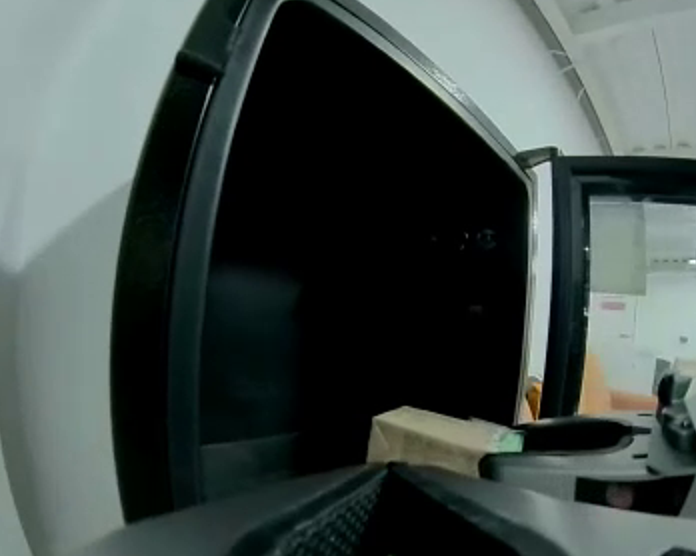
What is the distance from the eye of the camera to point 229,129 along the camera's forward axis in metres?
0.13

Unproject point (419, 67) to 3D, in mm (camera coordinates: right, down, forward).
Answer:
(51, -166, 210)

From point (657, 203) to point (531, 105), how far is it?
1357 mm

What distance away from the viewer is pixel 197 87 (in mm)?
119

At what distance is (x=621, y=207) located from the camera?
27.1 cm

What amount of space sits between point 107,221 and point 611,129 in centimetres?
338.7

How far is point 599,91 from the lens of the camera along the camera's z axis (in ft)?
5.63

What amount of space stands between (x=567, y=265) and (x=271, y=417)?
0.45 m

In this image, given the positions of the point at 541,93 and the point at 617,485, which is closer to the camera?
the point at 617,485

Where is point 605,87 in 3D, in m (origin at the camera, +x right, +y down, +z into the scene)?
(2.038, -1.669, 1.799)

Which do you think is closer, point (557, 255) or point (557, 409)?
point (557, 409)

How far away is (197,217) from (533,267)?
1.136 feet

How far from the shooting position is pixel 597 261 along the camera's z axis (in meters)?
0.28

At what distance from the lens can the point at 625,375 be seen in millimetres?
1587

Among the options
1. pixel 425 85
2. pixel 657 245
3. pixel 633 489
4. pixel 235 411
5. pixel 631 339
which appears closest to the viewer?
pixel 633 489

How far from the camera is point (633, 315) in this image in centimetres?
165.6

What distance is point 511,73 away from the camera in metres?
1.12

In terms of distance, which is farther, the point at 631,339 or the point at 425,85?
the point at 631,339

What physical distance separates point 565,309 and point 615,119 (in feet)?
10.83

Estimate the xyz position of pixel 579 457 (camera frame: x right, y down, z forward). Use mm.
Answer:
(135, 103, 128)

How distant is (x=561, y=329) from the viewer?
26.8cm

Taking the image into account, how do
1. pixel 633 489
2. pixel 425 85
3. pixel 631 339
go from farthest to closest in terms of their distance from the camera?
pixel 631 339
pixel 425 85
pixel 633 489

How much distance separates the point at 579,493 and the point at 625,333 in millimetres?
2453
